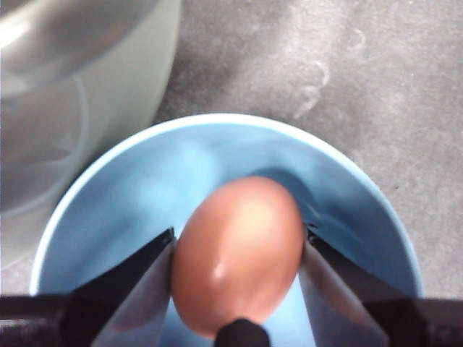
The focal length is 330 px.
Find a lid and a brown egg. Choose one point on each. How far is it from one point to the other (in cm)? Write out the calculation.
Lid: at (51, 37), depth ≈ 12.0 cm
Brown egg: at (239, 252), depth ≈ 9.7 cm
Difference across the image ≈ 10.1 cm
Depth difference = 12.0 - 9.7 = 2.3 cm
Distance = sqrt(difference across the image^2 + depth difference^2) = sqrt(10.1^2 + 2.3^2) = 10.4 cm
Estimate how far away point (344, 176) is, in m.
0.10
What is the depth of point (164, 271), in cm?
11.1
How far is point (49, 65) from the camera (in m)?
0.12
